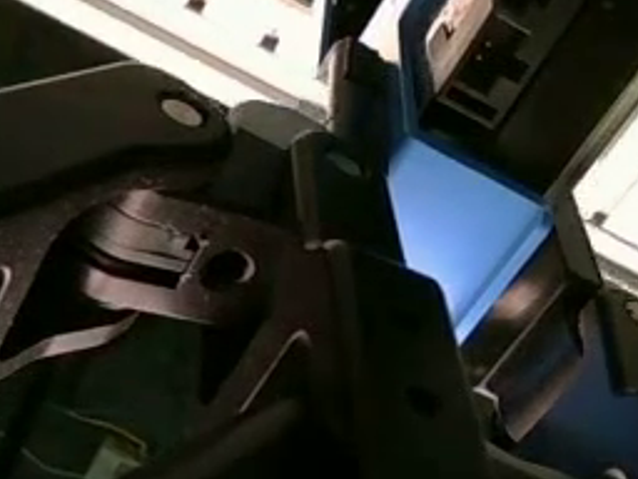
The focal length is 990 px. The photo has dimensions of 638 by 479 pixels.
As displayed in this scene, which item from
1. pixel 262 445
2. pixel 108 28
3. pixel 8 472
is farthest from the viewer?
pixel 8 472

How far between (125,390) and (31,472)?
267mm

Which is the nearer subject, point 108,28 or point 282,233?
point 282,233

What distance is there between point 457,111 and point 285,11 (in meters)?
0.353

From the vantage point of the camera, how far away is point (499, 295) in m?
0.141

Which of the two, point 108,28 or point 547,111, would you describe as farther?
point 108,28

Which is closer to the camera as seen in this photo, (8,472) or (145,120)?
(145,120)

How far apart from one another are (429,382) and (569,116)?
6.0 cm

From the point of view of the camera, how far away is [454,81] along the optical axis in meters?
0.135

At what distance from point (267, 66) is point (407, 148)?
36.7 centimetres

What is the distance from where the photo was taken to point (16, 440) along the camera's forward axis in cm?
170.6

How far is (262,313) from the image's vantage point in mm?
115

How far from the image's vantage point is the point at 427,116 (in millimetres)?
137

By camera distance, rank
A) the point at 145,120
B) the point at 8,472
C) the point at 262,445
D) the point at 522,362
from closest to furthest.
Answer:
the point at 262,445, the point at 145,120, the point at 522,362, the point at 8,472

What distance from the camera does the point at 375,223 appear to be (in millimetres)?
111

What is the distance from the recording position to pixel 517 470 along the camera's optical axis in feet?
0.303

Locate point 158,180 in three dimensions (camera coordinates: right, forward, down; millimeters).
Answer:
(-17, 104, -6)

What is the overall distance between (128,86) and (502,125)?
0.053m

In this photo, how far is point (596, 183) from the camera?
1.698 ft

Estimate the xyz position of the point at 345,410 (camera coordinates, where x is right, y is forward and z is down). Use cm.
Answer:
(0.2, 8.1, 1.4)

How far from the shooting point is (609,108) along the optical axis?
0.132 m

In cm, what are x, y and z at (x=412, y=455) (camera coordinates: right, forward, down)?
(0.7, 7.9, 1.7)
